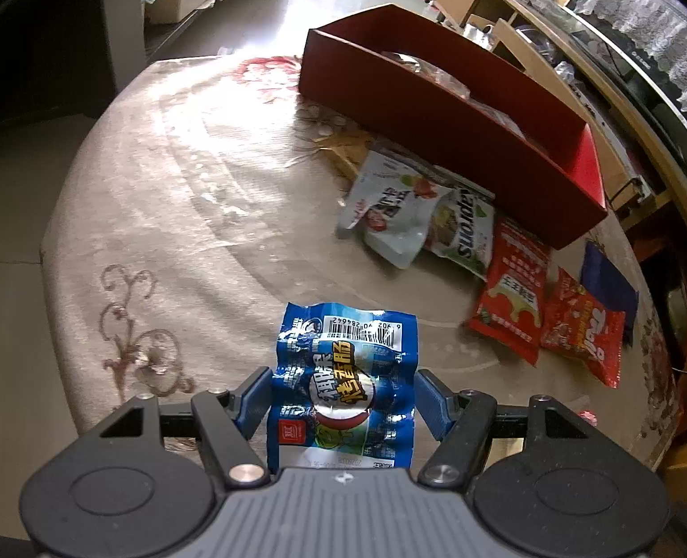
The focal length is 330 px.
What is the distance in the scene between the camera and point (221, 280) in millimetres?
182

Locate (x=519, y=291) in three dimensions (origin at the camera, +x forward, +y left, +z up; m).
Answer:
(0.219, -0.129, -0.008)

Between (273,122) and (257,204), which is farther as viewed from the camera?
(273,122)

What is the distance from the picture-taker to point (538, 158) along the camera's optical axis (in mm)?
205

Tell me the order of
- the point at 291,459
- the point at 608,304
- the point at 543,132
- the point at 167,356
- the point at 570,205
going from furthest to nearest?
the point at 543,132
the point at 608,304
the point at 570,205
the point at 167,356
the point at 291,459

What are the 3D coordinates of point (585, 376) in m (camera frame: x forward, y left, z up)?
(0.222, -0.210, -0.081)

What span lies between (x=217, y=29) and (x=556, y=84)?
3.221ft

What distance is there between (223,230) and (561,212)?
0.842 feet

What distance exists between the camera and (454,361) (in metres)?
0.198

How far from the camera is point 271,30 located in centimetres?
85.4

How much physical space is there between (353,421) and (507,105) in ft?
1.274

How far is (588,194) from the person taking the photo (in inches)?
7.95

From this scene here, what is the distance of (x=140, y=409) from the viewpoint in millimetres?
77

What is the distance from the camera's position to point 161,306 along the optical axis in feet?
0.548

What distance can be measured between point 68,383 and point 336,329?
0.160m

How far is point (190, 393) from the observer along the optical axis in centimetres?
15.2

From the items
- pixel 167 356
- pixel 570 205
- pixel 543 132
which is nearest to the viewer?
pixel 167 356

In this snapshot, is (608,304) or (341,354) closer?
(341,354)

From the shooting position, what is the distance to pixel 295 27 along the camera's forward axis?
895mm

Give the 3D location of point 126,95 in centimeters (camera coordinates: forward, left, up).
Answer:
(22.4, 19.9, 17.4)

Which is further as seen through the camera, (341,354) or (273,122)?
(273,122)

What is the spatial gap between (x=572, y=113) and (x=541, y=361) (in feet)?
0.976

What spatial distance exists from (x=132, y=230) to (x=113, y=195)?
0.122 feet
